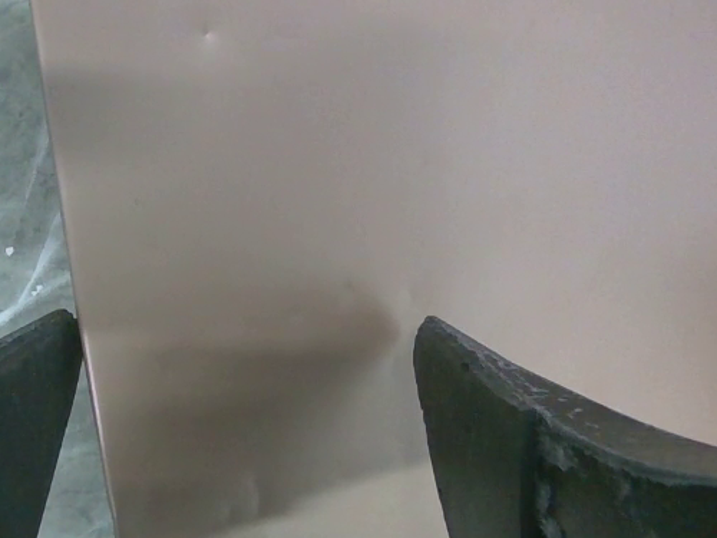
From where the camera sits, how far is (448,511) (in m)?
0.125

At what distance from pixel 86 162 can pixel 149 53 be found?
0.087 ft

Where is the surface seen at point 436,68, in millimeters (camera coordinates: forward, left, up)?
(150, -18, 48)

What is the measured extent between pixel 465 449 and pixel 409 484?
0.047m

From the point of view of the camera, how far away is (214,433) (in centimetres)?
13.7

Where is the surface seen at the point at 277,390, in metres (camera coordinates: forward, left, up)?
(0.142, 0.019, -0.028)

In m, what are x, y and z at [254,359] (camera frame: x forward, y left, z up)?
(0.139, 0.024, -0.020)

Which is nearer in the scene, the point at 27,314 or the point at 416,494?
the point at 416,494

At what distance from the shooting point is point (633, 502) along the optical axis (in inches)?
2.57

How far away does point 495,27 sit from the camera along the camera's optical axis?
155 millimetres

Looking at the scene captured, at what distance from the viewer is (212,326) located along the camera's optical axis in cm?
13.4

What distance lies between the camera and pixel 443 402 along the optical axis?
0.423ft

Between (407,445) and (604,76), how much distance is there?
108 millimetres

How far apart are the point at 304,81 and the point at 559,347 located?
0.321ft

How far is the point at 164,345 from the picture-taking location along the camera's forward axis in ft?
0.428

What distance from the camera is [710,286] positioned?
0.635 ft

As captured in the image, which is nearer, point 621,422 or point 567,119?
point 621,422

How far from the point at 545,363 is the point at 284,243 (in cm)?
8.0

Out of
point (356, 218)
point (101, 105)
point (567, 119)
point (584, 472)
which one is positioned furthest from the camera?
point (567, 119)

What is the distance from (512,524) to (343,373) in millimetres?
60

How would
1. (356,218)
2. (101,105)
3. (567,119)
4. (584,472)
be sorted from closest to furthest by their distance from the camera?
1. (584,472)
2. (101,105)
3. (356,218)
4. (567,119)

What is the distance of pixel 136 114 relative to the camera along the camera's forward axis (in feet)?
0.407

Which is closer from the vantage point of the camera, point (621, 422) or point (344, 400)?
point (621, 422)
